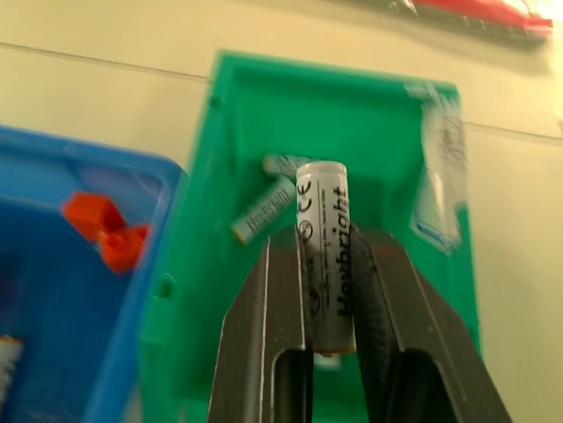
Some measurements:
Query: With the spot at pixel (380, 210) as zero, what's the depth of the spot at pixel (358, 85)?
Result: around -1.9 inches
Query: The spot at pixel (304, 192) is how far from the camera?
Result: around 3.8 inches
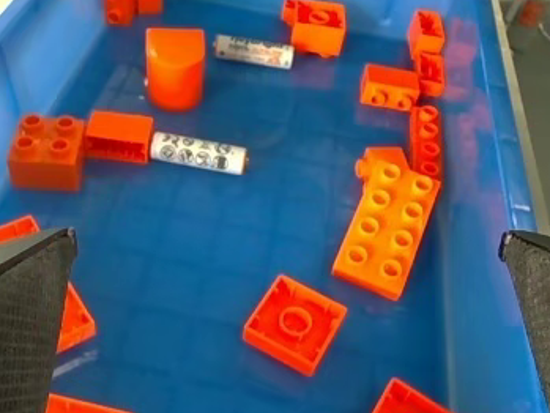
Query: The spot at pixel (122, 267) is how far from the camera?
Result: around 10.2 inches
